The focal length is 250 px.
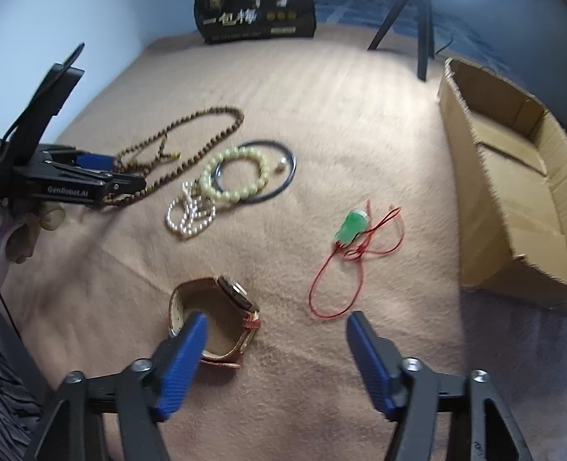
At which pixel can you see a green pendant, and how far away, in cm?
[349,224], 17.4 cm

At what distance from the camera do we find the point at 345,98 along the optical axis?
0.831ft

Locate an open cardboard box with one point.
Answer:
(527, 190)

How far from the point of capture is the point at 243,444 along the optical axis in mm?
112

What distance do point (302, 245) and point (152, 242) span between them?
0.123 m

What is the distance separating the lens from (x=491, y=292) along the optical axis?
0.443 ft

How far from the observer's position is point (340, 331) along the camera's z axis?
0.141 m

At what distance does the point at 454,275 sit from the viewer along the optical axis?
147 mm

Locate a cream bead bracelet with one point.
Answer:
(237, 173)

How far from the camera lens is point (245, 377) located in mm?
134

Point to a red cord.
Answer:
(339, 272)

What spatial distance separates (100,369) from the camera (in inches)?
5.53

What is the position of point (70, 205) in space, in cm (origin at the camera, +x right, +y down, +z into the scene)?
(-27.3, -3.9, 23.6)

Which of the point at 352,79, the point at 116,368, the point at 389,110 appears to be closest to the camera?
the point at 116,368

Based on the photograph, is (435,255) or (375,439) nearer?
(375,439)

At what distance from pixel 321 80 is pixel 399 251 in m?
0.240

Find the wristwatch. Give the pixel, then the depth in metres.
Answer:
(221, 316), 0.154 metres

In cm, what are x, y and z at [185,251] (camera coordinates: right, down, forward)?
(-7.5, 1.5, 18.1)

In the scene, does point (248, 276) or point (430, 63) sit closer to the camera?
point (248, 276)

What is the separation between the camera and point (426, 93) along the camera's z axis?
0.841 feet

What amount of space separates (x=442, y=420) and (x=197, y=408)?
16.1 cm

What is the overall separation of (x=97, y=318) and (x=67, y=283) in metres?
0.070

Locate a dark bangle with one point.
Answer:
(288, 169)
